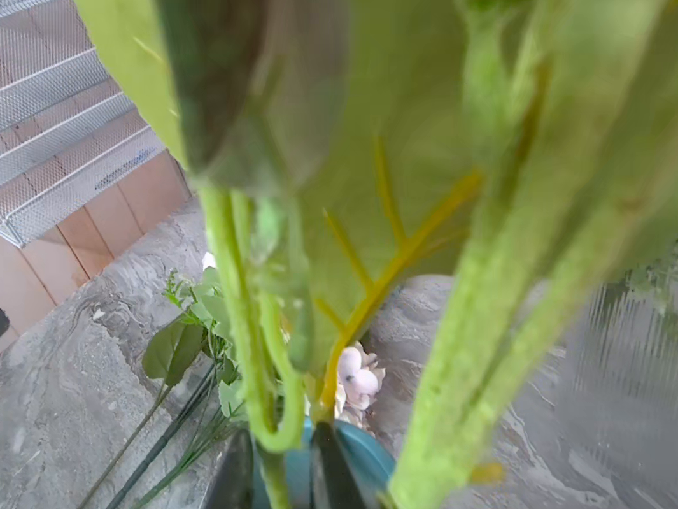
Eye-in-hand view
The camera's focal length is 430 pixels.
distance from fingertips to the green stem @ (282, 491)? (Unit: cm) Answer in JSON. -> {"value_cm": 1.3}
